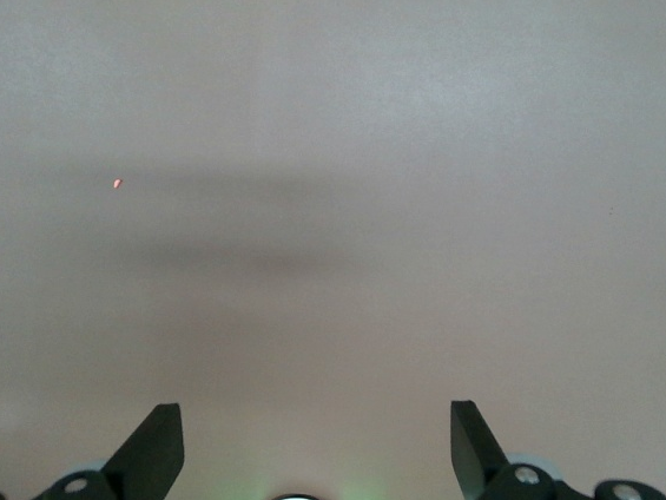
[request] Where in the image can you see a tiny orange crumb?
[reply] (x=118, y=183)
